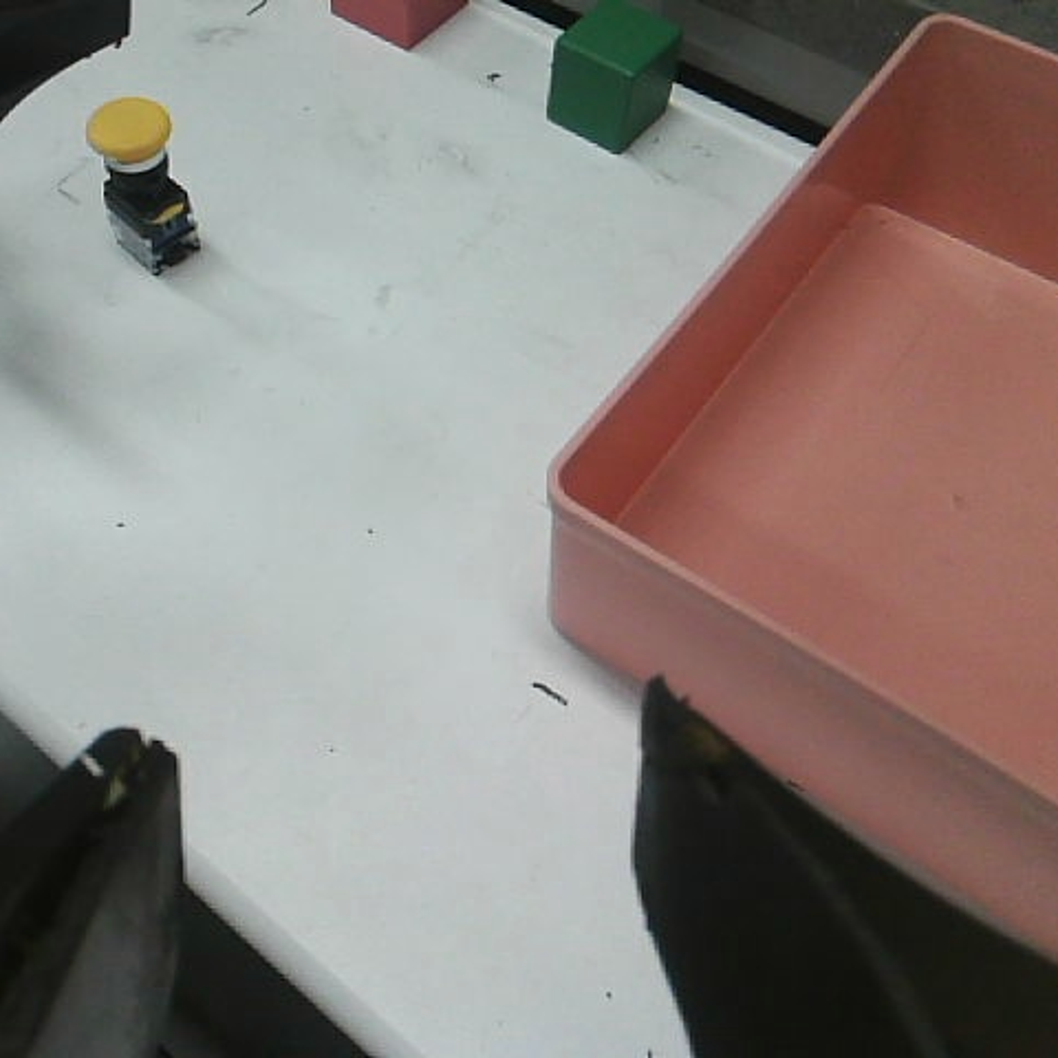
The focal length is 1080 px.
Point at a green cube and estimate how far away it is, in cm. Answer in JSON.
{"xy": [618, 56], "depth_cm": 54.4}
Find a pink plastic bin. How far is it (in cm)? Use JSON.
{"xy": [823, 508], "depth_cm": 45.8}
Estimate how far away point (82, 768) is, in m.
0.10
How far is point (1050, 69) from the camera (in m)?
0.45
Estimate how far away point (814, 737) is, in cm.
35.8
